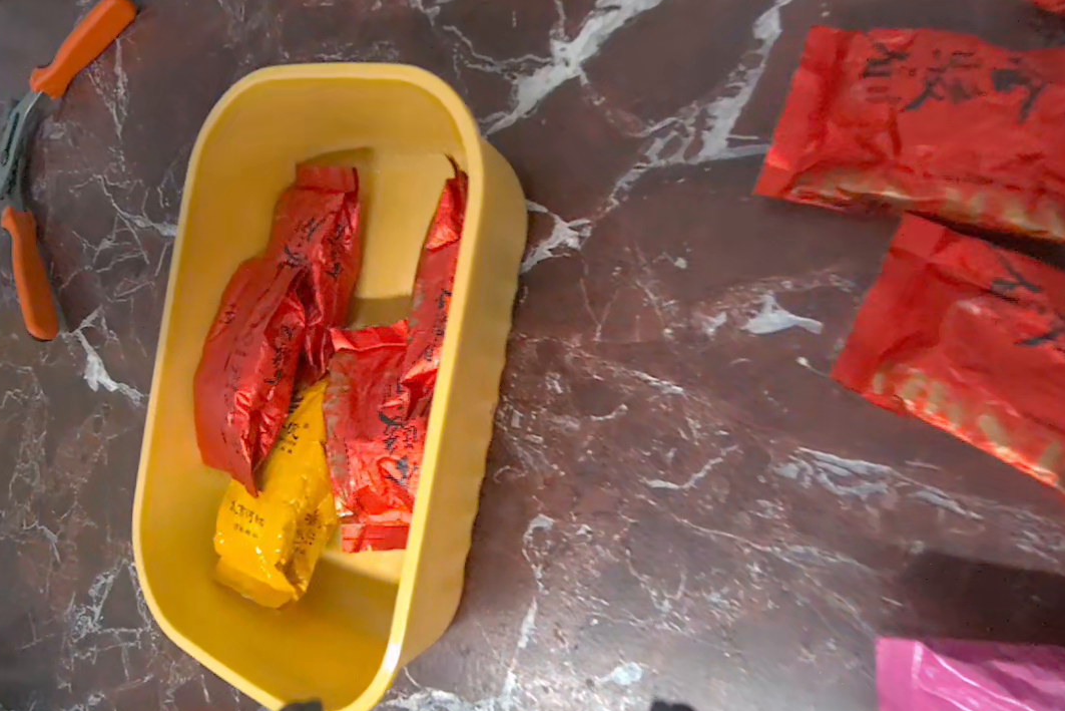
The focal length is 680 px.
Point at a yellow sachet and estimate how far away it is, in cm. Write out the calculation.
Location: (273, 525)
Opposite edges: (240, 593), (323, 418)
Apparent size = √((323 − 240)² + (593 − 418)²) = 194 px
True size ≈ 9.2 cm
Distance = focal length × true size ÷ apparent size = 680 × 9.2 ÷ 194 = 32.2 cm
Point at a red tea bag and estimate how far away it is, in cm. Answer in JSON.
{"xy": [954, 128], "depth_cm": 19.8}
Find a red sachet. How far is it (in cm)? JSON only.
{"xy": [994, 346], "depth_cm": 19.5}
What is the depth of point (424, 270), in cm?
26.6
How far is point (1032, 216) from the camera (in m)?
0.193
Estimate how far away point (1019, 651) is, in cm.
18.9
